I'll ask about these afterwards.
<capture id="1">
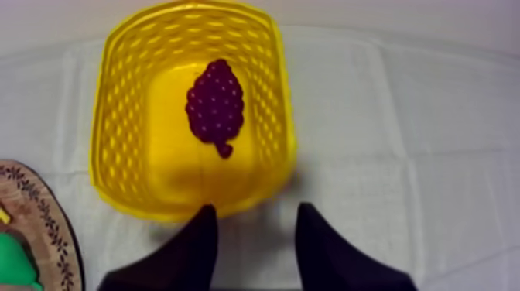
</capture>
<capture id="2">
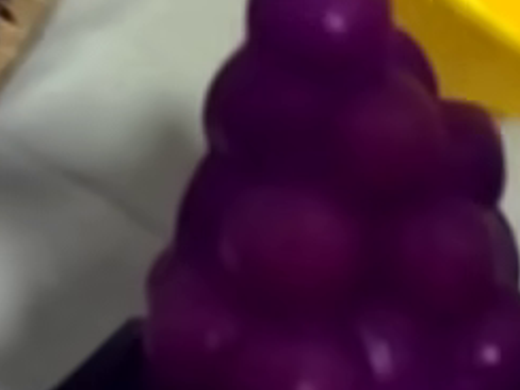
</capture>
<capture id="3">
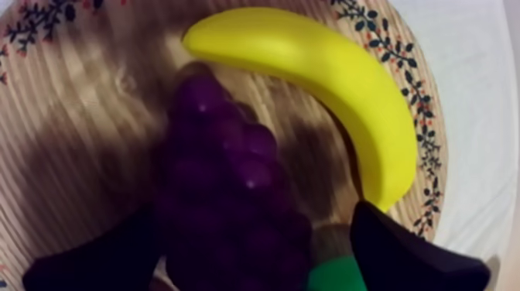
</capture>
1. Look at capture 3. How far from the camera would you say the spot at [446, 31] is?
By my estimate, the spot at [446, 31] is 18.1cm from the camera.
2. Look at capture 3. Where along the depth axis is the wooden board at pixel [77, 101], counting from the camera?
The estimated depth of the wooden board at pixel [77, 101] from the camera is 10.7cm.
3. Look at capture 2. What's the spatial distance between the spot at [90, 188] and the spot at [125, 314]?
Going straight from the spot at [90, 188] to the spot at [125, 314] covers 5.2cm.
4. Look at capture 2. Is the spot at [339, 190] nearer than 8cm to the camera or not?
No.
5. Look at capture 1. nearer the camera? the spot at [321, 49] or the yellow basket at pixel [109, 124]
In the depth comparison of the spot at [321, 49] and the yellow basket at pixel [109, 124], the closer one is the yellow basket at pixel [109, 124].
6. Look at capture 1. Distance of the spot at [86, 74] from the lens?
Along the camera's viewing axis, the spot at [86, 74] is 35.6cm out.
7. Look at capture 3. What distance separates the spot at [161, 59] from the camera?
The spot at [161, 59] lies at roughly 11.8cm from the camera.
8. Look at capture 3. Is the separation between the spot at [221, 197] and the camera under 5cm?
No.
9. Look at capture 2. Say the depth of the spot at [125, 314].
The camera sees the spot at [125, 314] at a depth of 32.6cm.
